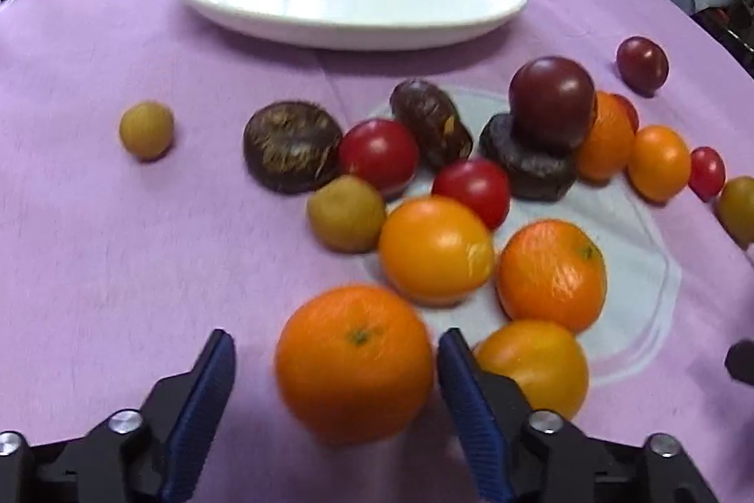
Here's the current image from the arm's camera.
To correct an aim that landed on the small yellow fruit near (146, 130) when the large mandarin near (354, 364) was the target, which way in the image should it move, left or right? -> right
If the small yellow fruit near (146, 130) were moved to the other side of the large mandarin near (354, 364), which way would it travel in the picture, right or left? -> right
